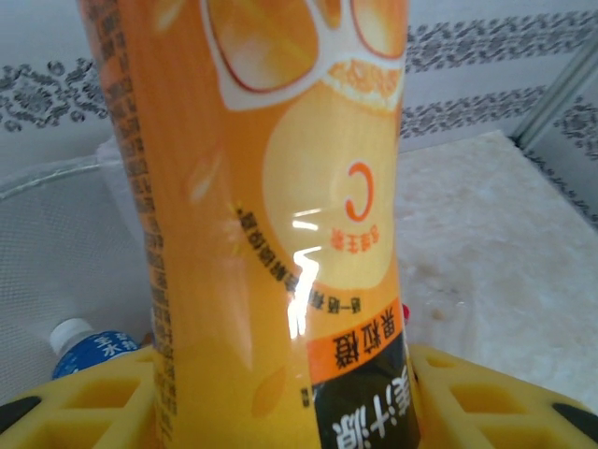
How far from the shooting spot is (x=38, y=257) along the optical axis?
0.24m

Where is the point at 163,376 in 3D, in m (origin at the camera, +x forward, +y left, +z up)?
(0.056, 0.020, -0.023)

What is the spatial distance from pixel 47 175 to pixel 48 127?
213 millimetres

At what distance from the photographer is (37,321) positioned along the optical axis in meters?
0.26

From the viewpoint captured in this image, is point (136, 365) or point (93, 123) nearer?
point (136, 365)

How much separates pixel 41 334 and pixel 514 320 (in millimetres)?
553

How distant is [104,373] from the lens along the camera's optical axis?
0.07 meters

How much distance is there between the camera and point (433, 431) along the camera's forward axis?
65mm

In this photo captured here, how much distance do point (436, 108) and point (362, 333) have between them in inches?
24.94

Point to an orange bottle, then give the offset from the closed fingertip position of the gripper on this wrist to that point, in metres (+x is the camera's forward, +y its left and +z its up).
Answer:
[272, 235], offset (-0.045, 0.003, 0.033)

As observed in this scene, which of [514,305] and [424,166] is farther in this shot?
[424,166]

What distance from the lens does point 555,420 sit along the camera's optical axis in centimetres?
5.8

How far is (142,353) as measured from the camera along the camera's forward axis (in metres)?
0.08

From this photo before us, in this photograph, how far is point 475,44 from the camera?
51.9 centimetres

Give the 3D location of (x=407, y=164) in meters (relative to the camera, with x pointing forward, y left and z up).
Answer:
(0.654, -0.205, 0.113)

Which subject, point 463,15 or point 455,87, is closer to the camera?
point 463,15

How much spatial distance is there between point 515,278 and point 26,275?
0.60 meters

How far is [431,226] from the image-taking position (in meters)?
0.58
